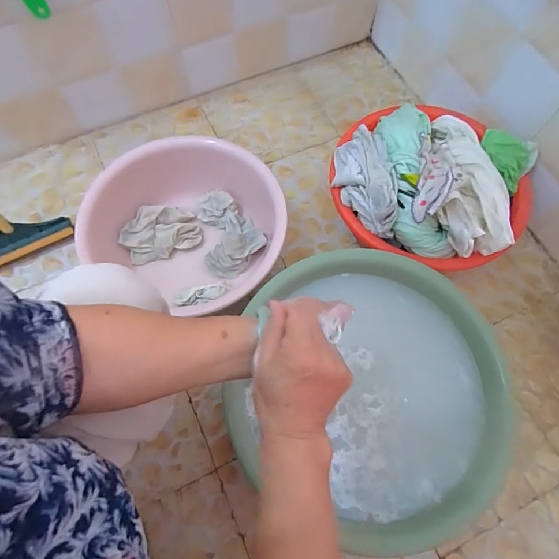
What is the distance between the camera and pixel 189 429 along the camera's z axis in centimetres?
69.9

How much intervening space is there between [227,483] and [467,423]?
43.0 cm

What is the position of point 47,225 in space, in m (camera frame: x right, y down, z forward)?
(-0.514, -0.120, 0.806)

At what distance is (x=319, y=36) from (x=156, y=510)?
116.4 cm

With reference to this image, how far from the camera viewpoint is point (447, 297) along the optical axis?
655 mm

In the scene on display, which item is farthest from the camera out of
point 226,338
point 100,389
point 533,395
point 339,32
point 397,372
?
point 339,32

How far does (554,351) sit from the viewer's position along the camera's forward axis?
753 millimetres

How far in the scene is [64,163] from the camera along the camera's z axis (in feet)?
2.99

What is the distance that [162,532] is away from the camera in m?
0.64

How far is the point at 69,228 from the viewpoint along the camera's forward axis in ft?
2.68

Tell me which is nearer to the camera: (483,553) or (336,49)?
(483,553)

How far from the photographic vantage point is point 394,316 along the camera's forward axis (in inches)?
25.77

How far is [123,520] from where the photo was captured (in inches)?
10.54

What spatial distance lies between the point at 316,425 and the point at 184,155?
0.65 meters

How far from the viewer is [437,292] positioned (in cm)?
65.4

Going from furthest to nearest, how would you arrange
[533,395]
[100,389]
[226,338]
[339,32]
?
[339,32] > [533,395] > [226,338] > [100,389]

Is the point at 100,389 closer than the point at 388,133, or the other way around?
the point at 100,389

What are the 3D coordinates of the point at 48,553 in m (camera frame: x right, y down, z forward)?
(-0.132, 0.157, 0.208)

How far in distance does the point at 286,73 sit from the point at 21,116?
0.69m

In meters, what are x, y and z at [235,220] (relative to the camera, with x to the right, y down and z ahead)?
(-0.101, -0.135, 0.837)

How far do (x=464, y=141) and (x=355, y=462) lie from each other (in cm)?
63.3

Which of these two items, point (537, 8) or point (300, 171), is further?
point (300, 171)

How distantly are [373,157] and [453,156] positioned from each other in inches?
6.18
